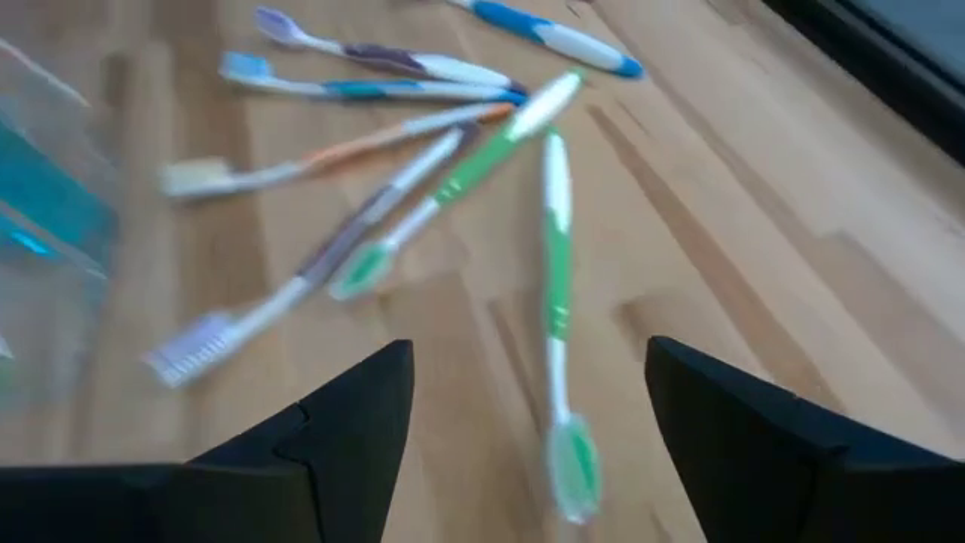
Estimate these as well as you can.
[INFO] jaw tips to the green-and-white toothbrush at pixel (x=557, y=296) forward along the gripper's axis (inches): 3.6
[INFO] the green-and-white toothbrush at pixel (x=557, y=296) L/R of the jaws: right
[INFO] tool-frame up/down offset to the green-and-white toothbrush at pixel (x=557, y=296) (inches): 1.0 down
